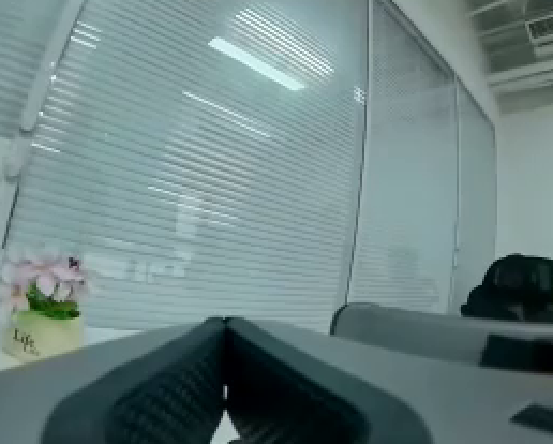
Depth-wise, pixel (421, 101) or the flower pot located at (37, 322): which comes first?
Going with the flower pot located at (37, 322).
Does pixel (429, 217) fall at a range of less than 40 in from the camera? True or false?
False
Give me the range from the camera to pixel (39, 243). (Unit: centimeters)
Maybe 51.4 cm.
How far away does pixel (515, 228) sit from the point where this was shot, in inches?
Looks like 93.3 in.
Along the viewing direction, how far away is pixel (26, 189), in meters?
It's about 0.486 m away.
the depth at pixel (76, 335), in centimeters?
It's roughly 40.3 cm from the lens.
